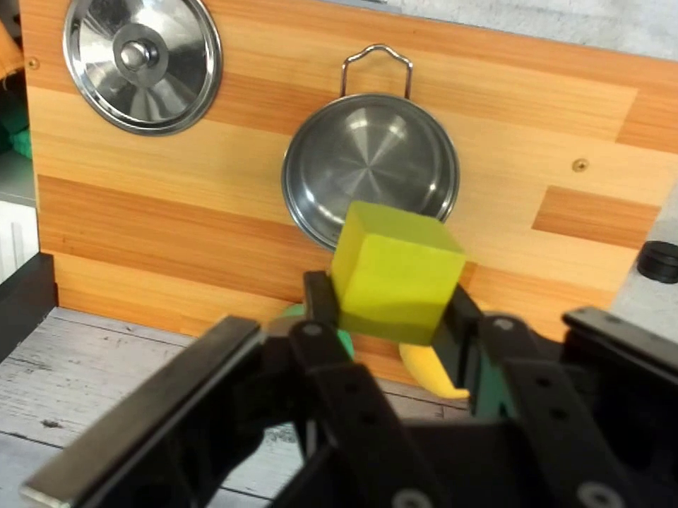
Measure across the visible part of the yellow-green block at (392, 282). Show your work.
Real span ≈ 4.1 cm
Edge pixels: (378, 337), (411, 212)
Apparent span = sqrt((411 - 378)^2 + (337 - 212)^2) = 129 px
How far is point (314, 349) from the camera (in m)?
0.12
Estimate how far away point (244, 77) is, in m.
0.32
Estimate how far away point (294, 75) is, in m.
0.31
